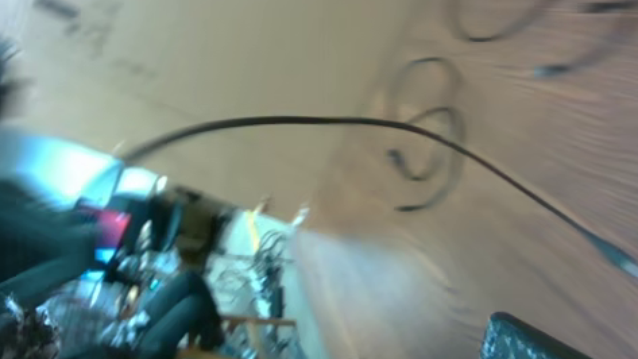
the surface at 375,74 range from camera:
941 mm
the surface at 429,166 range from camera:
719 mm
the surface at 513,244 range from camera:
546 mm
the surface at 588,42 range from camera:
566 mm
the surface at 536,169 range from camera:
559 mm
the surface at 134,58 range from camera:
836 mm
